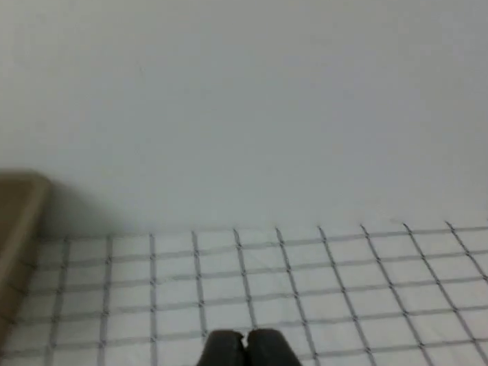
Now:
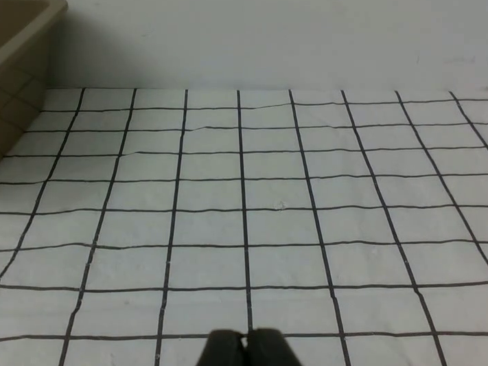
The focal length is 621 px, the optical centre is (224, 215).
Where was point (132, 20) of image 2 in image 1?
[107, 191]
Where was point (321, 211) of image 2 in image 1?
hidden
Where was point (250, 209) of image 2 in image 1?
hidden
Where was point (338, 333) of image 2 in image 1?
out of view
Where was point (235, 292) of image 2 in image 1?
out of view
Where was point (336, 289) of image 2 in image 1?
out of view
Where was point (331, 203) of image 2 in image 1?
hidden
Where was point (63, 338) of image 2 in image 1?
out of view
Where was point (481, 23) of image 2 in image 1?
[385, 178]
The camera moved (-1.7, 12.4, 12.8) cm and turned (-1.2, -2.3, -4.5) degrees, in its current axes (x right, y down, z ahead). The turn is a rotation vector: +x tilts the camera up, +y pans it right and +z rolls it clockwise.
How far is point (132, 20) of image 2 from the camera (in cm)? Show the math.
In image 1: (107, 191)
Lens distortion: small
Without the rotation = (107, 191) rotated by (1.2, 2.3, 4.5) degrees = (135, 170)
Disparity in y = 170 - 20 = 150 px
Pixels from centre = 170 - 215 = -45 px
Depth = (focal length × move down - pixels from centre × move ahead) / disparity = (621 × 12.4 - (-45) × 12.8) / 150 = (7700.4 - (-576)) / 150 = 8276.4 / 150 = 55.2 cm
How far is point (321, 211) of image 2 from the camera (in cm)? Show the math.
In image 1: hidden, so can't triangulate
Estimated depth ≈ 41.9 cm
